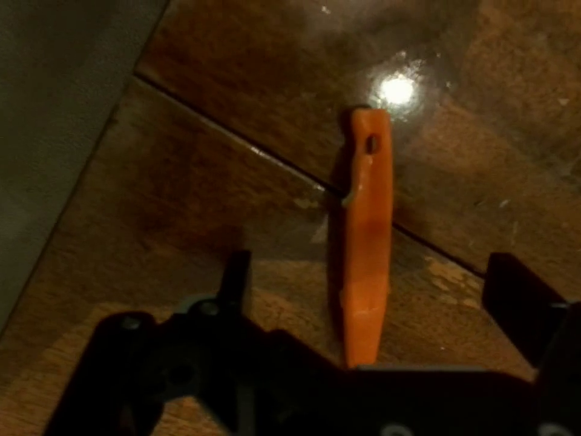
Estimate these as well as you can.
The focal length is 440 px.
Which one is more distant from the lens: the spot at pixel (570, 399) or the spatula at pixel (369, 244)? the spatula at pixel (369, 244)
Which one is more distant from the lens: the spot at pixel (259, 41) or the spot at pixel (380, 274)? the spot at pixel (380, 274)
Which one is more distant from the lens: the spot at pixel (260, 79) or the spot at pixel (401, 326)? the spot at pixel (401, 326)
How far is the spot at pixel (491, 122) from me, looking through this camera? roughly 17.0 centimetres
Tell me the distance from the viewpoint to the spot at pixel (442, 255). roughly 18.6 centimetres
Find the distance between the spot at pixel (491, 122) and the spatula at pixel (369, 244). roughly 6.7 centimetres
